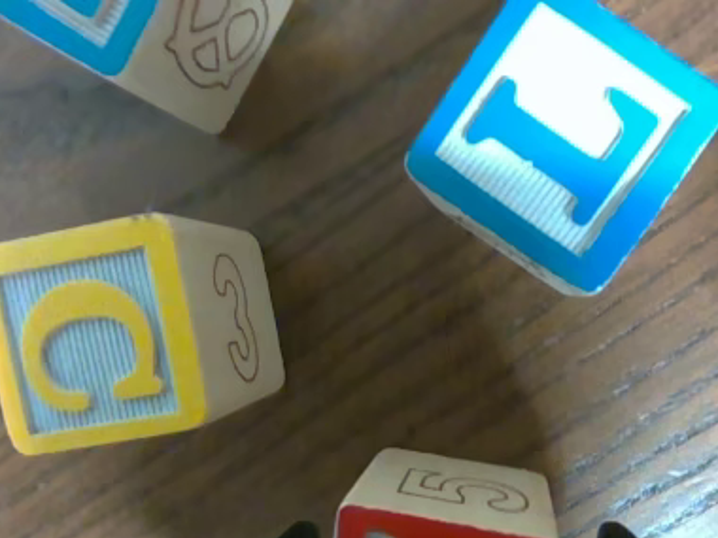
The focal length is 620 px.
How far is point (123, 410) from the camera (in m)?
0.08
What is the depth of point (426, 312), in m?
0.11
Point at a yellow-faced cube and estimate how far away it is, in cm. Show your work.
Location: (125, 301)
Edges: (108, 221), (151, 434)
Size in the image = √((151 − 108)² + (434 − 221)²) = 217 px
True size ≈ 2.9 cm
Distance = focal length × true size / size in the image = 620 × 2.9 / 217 = 8.3 cm
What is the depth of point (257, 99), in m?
0.11
